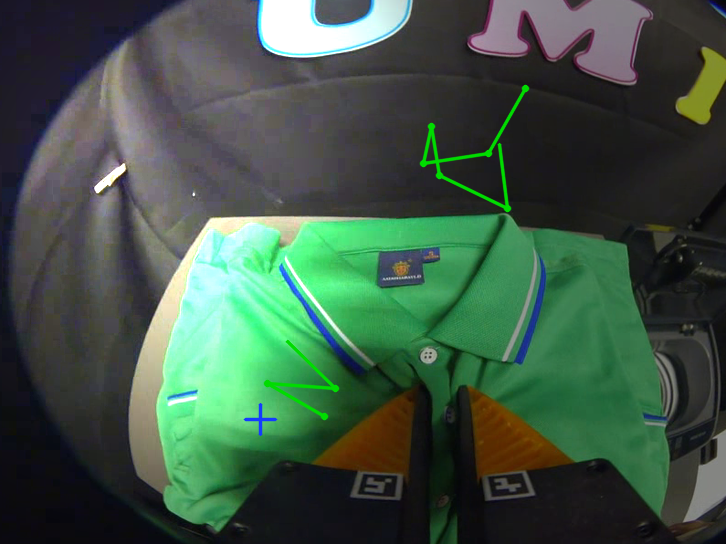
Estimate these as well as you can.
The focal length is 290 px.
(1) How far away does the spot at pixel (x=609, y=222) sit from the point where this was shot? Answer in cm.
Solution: roughly 63.0 centimeters
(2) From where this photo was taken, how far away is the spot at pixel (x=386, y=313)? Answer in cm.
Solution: roughly 18.1 centimeters
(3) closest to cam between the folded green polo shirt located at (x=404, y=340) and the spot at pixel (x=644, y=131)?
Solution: the folded green polo shirt located at (x=404, y=340)
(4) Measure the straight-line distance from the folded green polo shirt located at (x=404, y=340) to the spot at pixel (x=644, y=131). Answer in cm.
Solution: roughly 76.7 centimeters
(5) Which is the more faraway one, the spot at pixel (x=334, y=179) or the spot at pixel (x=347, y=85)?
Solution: the spot at pixel (x=334, y=179)
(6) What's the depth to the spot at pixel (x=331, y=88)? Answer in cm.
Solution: roughly 46.6 centimeters
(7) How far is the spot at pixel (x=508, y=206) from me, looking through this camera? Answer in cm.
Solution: roughly 67.8 centimeters
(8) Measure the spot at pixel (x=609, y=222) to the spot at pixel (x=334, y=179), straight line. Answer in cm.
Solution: roughly 79.6 centimeters
